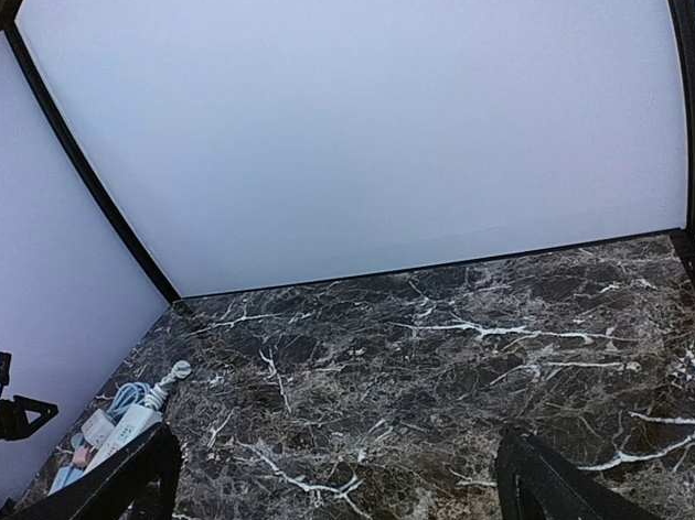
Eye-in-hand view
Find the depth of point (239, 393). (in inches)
~21.2 in
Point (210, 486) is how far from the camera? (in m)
~0.403 m
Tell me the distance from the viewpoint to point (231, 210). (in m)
~0.727 m
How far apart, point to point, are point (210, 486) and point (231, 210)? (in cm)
~50.9 cm
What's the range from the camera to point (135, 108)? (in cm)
~64.9 cm
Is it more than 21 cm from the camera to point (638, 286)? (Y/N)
Y
